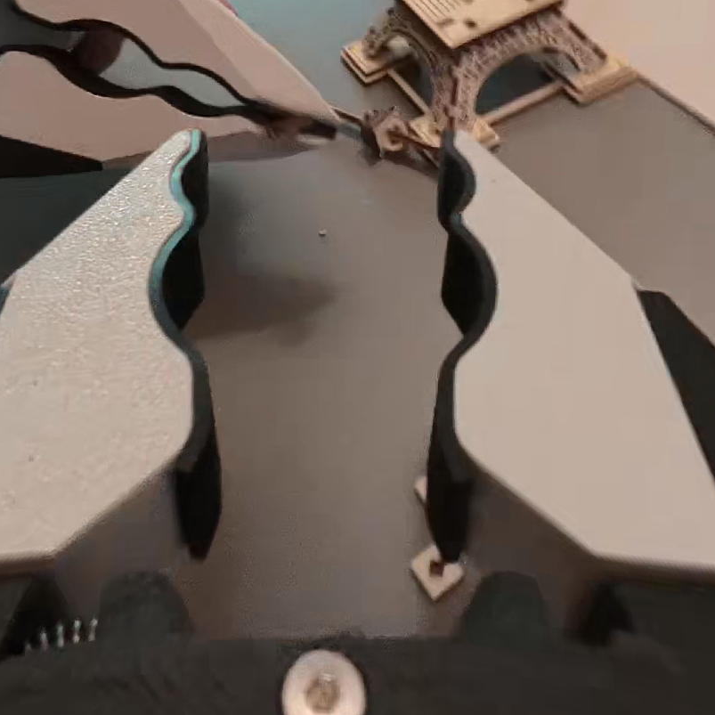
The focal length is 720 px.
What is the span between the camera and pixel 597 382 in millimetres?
82

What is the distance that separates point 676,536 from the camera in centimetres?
7.1

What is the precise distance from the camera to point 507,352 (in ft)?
0.279

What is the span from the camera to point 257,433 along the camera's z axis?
21.4 cm

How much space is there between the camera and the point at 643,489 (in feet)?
0.242

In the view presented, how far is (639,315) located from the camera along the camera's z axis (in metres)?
0.090

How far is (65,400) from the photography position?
3.05 inches

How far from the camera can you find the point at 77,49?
8.60 inches

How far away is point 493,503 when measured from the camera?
74 millimetres

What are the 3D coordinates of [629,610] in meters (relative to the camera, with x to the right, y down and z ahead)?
(0.022, 0.019, 0.066)
